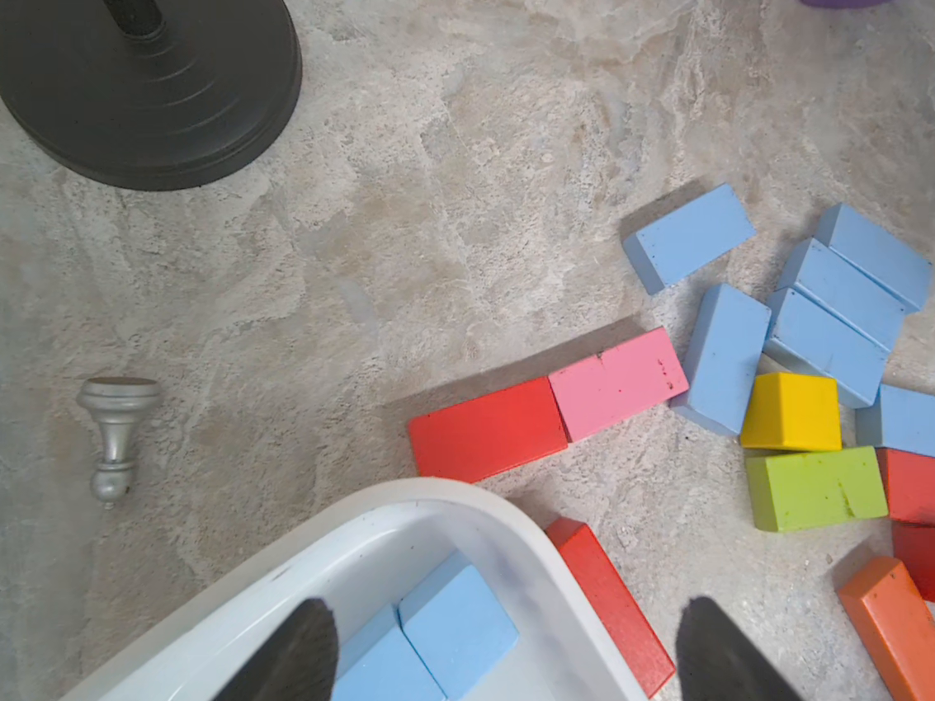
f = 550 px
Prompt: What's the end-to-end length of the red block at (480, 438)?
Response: 5.8 centimeters end to end.

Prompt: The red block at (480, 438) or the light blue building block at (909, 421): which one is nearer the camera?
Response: The closer one is the red block.

